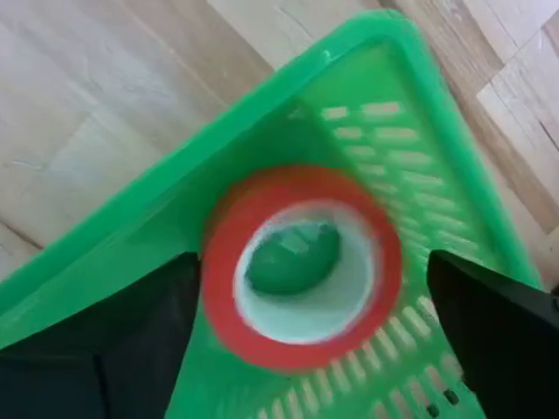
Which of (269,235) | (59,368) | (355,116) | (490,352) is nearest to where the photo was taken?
(59,368)

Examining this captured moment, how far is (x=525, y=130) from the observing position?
142mm

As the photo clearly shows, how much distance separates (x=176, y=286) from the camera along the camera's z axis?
8.7 cm

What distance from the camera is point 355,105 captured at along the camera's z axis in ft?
0.33

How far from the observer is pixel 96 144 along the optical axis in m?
0.12

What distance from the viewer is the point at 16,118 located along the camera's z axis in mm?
115

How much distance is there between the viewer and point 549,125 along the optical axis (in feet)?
0.47

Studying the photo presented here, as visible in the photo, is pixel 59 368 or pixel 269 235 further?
pixel 269 235

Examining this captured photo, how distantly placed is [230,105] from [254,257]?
0.05 meters

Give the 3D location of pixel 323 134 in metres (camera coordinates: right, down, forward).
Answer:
(0.014, -0.025, 0.125)

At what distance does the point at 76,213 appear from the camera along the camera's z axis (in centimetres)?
12.6

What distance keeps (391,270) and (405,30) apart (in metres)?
0.07

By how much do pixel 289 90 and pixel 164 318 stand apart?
2.10 inches

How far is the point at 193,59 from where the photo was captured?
118 mm

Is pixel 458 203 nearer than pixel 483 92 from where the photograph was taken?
Yes

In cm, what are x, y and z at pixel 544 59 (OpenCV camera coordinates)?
(9.7, -5.4, 13.5)

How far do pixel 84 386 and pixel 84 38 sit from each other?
99 mm
